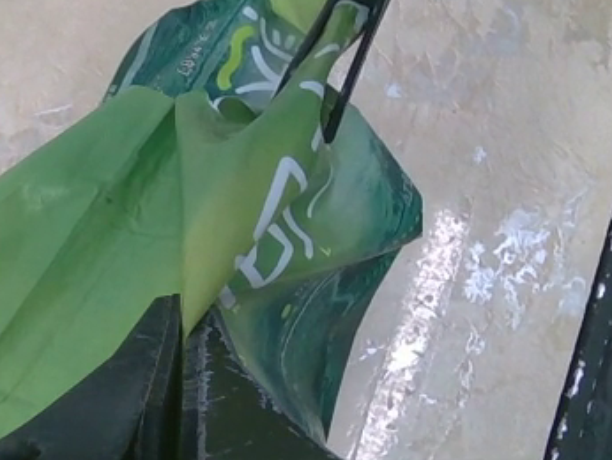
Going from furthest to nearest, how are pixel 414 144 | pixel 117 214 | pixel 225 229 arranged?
1. pixel 414 144
2. pixel 117 214
3. pixel 225 229

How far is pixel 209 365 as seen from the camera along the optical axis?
104 millimetres

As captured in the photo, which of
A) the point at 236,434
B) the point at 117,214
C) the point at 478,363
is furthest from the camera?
the point at 478,363

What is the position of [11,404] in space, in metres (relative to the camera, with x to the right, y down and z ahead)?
(-0.066, 0.039, 0.149)

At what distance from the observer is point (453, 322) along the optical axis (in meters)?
0.335

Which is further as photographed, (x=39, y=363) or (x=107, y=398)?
(x=39, y=363)

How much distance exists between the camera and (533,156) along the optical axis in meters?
0.362

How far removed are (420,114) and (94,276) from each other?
0.236 metres

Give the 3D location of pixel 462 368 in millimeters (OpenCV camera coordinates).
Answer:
(71, 64, 330)

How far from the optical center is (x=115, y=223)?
167mm

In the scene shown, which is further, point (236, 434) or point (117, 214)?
point (117, 214)

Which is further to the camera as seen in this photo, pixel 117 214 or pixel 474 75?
pixel 474 75

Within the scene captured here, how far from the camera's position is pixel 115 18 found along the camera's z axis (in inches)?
13.80

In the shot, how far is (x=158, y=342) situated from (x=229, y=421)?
33 mm

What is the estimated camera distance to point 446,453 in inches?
12.60

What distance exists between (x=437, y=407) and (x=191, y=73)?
19.3cm

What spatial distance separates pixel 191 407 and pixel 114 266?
8.1cm

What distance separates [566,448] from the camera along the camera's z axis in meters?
0.325

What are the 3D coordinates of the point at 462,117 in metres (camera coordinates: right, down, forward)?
(0.079, -0.058, 0.362)

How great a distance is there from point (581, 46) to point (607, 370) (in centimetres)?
16.9

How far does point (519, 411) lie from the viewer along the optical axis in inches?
12.95

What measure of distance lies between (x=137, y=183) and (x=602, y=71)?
0.973ft

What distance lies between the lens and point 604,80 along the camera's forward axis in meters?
0.378
